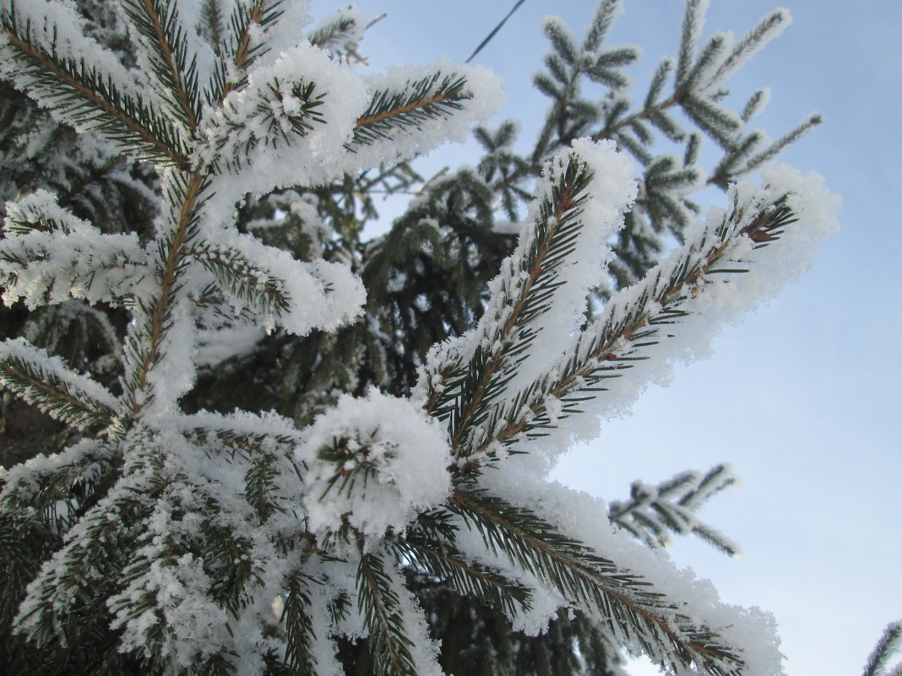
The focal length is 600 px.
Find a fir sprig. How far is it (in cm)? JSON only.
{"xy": [633, 325], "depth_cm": 21.9}
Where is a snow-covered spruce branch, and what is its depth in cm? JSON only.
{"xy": [673, 303], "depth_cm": 21.5}
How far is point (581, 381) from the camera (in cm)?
22.0
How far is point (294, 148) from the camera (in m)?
0.244
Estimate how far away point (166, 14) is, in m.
0.256
